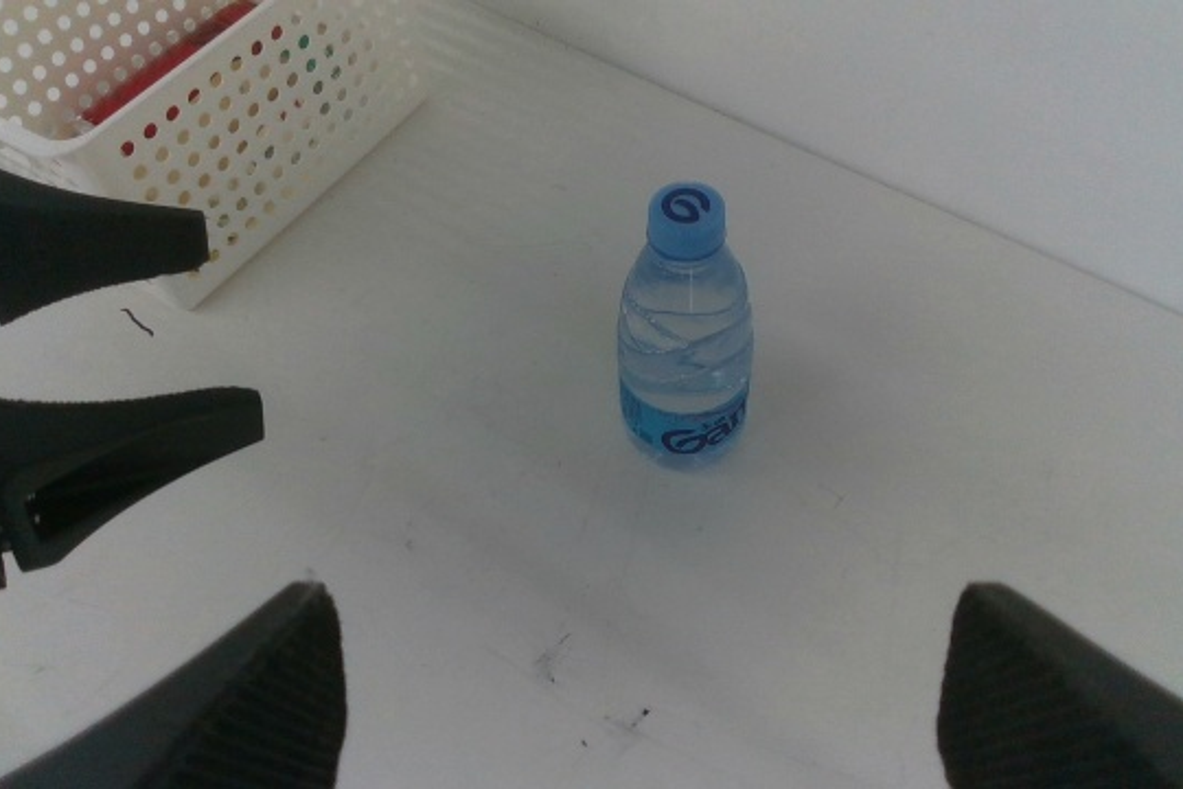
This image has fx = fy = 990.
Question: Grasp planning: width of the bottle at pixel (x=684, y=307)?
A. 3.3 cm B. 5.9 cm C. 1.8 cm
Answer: B.

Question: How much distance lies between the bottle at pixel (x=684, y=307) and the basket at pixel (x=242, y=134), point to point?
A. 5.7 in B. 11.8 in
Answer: B.

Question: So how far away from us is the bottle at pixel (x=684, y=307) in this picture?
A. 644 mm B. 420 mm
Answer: B.

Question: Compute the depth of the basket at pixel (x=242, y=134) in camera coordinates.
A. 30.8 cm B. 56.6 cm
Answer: B.

